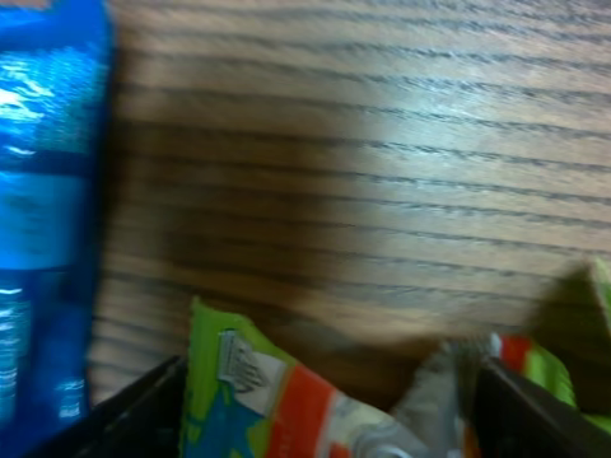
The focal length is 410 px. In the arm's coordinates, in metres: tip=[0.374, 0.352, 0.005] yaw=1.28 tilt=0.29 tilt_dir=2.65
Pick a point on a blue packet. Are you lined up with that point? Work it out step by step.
Blue packet: pixel (21, 56)
Going straight down, the gripper lands at: (331, 378)
Error right in the picture ≈ -0.055 m
Error up in the picture ≈ 0.067 m
Picture right, in the arm's axes = (cos(yaw), sin(yaw)) = (cos(1.28), sin(1.28)) = (0.287, 0.958)
Picture up, in the arm's axes = (-sin(yaw), cos(yaw)) = (-0.958, 0.287)
Move = error right · picture right + error up · picture up = -0.055 · (0.287, 0.958) + 0.067 · (-0.958, 0.287) = (-0.080, -0.033) m
New position = tip + move = (0.374, 0.352) + (-0.080, -0.033) = (0.294, 0.319) m
Length of the move = √((-0.080)² + (-0.033)²) = 0.087 m
Lined up (within 0.02 m)? 0.087 ≥ 0.02, so no
